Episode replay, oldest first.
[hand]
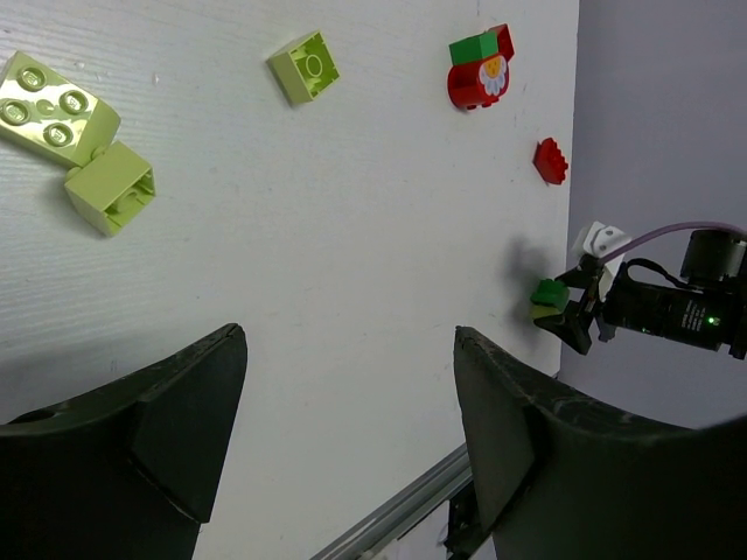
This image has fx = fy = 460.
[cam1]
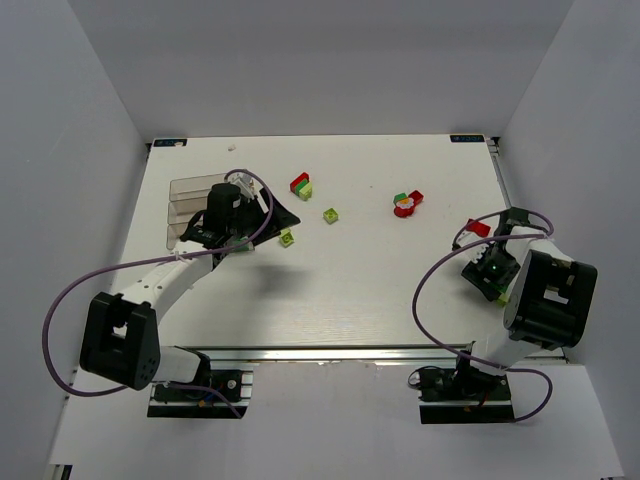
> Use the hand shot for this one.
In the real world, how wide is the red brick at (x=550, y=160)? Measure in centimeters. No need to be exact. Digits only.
4
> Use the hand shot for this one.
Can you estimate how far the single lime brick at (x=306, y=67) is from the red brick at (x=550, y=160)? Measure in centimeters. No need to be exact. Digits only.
40
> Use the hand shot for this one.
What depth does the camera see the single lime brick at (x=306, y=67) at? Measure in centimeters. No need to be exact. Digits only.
28
